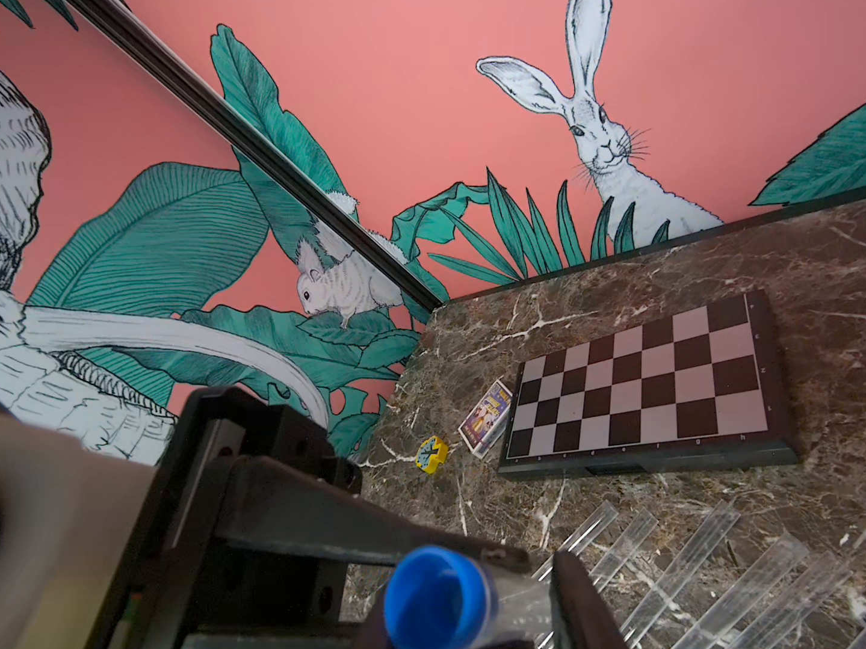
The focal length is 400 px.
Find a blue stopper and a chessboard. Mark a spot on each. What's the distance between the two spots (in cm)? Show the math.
Blue stopper: at (437, 593), depth ≈ 7.5 cm
Chessboard: at (665, 396), depth ≈ 36.8 cm
Gap in the image plane ≈ 17.6 cm
Depth gap = 36.8 − 7.5 = 29.3 cm
Distance = √(gap in the image plane² + depth gap²) = √(17.6² + 29.3²) = 34.2 cm
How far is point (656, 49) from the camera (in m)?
0.388
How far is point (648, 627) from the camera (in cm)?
30.7
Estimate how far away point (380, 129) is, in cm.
61.3
